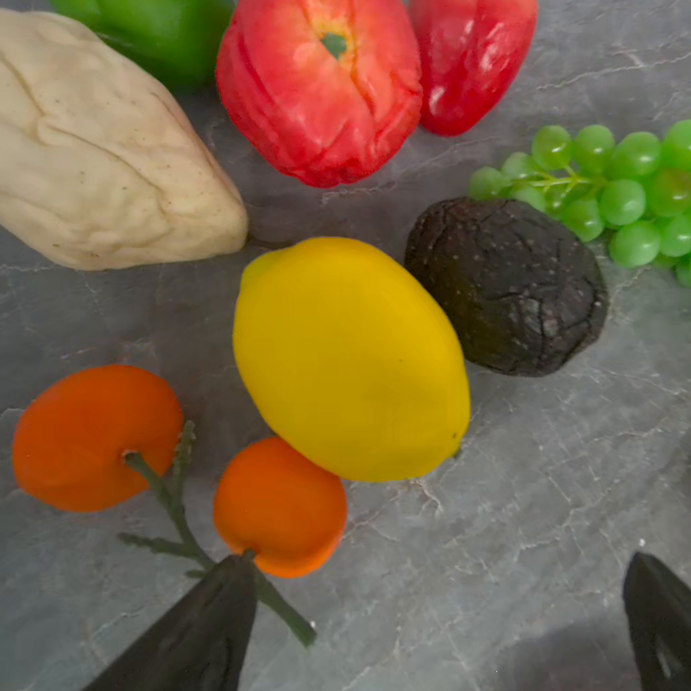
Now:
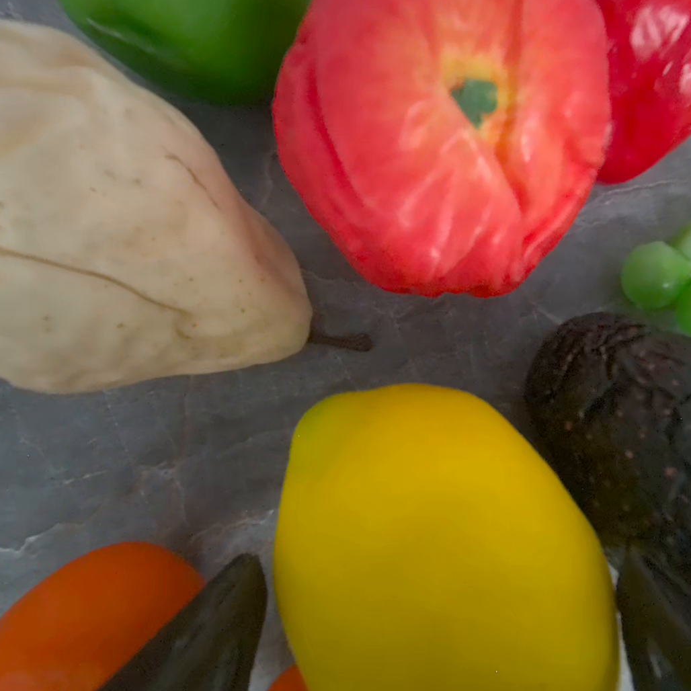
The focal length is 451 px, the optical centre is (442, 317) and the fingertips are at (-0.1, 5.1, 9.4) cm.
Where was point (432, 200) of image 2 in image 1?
[314, 100]
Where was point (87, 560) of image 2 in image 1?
[95, 370]
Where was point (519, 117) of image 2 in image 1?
[360, 53]
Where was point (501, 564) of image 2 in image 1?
[373, 301]
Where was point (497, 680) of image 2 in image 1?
[373, 356]
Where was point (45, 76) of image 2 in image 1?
[77, 42]
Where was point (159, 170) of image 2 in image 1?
[146, 99]
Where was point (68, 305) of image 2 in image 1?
[94, 166]
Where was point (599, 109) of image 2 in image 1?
[408, 53]
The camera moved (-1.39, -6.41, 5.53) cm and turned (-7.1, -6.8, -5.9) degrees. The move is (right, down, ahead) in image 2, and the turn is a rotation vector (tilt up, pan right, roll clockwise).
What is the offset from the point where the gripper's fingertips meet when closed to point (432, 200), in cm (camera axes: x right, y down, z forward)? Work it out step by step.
In image 1: (314, 100)
Lens distortion: small, but non-square pixels can throw off triangulation
Depth by eye ≈ 7.8 cm
Right of the camera = (x − centre x) × depth / focal length = (432 − 442) × 7.8 / 451 = -0.2 cm
Down from the camera = (y − centre y) × depth / focal length = (200 − 317) × 7.8 / 451 = -2.0 cm
Offset = (right, down, depth) − fingertips = (-0.2, -2.0, 7.8) − (-0.1, 5.1, 9.4) = (-0.1, -7.1, -1.6) cm
Would closing now pinch that exact spot? no
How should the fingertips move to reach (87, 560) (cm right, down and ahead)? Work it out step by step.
In image 1: (95, 370)
Lens distortion: small
With the camera's turn undone = (95, 370) rotated by (7.1, 6.8, 5.9) degrees = (173, 282)
Parallax in y = 282 − 560 = -278 px
Pixels from centre = 282 − 317 = -35 px
Depth = (focal length × move down − pixels from centre × move ahead) / parallax = (451 × (-6.41) − (-35) × 5.53) / (-278) = (-2890.91 − (-193.55)) / (-278) = -2697.36 / (-278) = 9.7 cm
Right of the camera ≈ -7.7 cm
Down from the camera ≈ 4.9 cm
Offset = (right, down, depth) − fingertips = (-7.7, 4.9, 9.7) − (-0.1, 5.1, 9.4) = (-7.6, -0.2, 0.3) cm
Would closing now pinch that exact spot? no
